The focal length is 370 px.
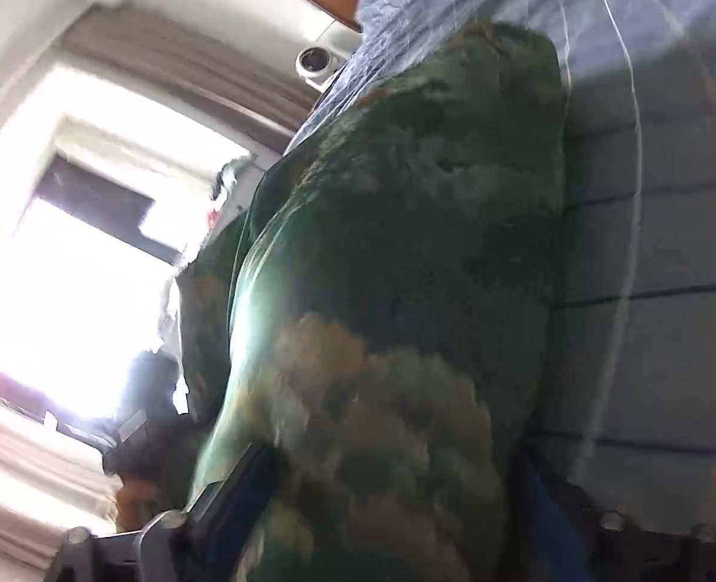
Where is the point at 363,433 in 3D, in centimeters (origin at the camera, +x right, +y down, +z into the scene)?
(0.1, 3.8, 9.3)

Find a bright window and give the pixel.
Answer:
(70, 290)

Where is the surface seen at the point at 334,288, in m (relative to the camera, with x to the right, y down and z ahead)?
(-0.007, -0.001, 0.110)

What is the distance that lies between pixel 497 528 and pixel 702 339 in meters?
0.082

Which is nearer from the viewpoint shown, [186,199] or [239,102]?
[239,102]

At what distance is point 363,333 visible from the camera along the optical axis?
0.105 m

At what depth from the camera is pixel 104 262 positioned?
2452mm

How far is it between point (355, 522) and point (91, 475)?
3167mm

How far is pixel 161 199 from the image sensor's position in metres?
2.663

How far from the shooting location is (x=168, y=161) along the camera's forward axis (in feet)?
8.351

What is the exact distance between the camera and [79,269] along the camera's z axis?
2.323m

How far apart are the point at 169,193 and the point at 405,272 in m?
3.127

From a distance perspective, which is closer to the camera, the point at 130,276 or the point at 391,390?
the point at 391,390

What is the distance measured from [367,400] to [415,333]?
0.024 metres

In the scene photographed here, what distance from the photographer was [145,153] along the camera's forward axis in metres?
2.409

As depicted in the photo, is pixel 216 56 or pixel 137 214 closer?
pixel 216 56

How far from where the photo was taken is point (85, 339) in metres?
2.318

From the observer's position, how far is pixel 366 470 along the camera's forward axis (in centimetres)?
8.8
